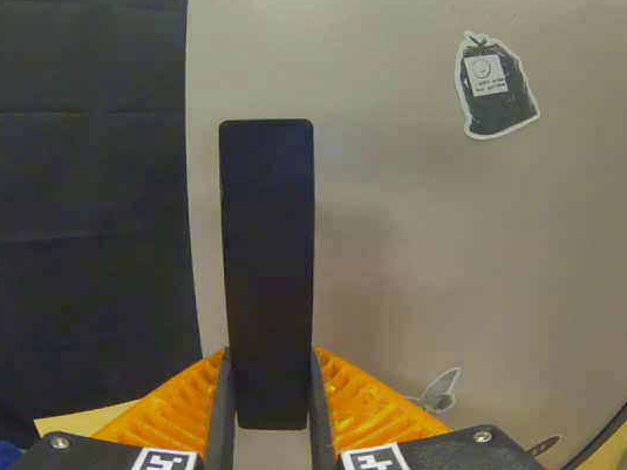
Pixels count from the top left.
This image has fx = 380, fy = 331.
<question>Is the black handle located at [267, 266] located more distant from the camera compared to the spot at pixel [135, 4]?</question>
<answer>No</answer>
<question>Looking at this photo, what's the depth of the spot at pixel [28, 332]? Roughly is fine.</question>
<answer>~80 cm</answer>
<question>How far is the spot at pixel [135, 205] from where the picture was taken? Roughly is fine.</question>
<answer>~99 cm</answer>
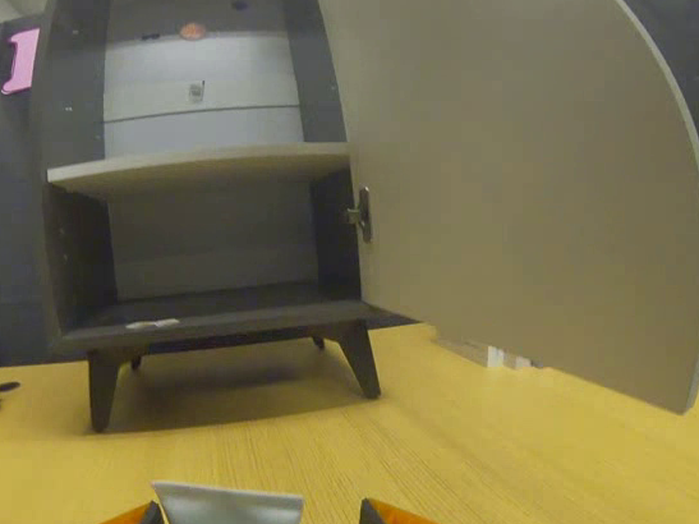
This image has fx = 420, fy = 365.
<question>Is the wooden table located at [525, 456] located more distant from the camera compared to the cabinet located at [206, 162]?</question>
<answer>No</answer>
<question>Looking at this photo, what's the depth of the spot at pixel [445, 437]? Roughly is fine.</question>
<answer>~37 cm</answer>
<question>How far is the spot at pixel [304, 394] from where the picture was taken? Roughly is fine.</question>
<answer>~49 cm</answer>
